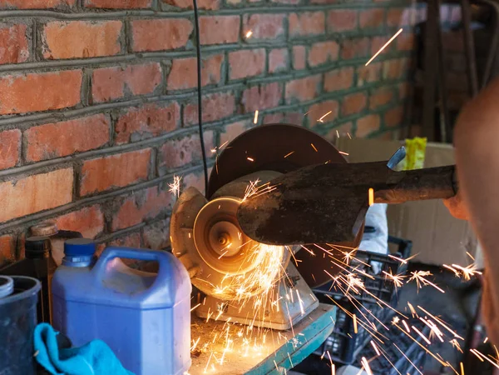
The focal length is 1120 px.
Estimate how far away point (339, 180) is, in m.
2.510
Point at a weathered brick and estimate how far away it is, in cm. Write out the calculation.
Pixel: (66, 137)
Edges: (26, 148), (109, 126)
Apparent span = √((109 − 26)² + (148 − 126)²) = 86 px
Actual span ≈ 22.0 cm
Depth = focal length × actual span / apparent span = 1120 × 22.0 / 86 = 286.5 cm
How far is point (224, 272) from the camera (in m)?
2.747
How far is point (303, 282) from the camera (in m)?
2.934
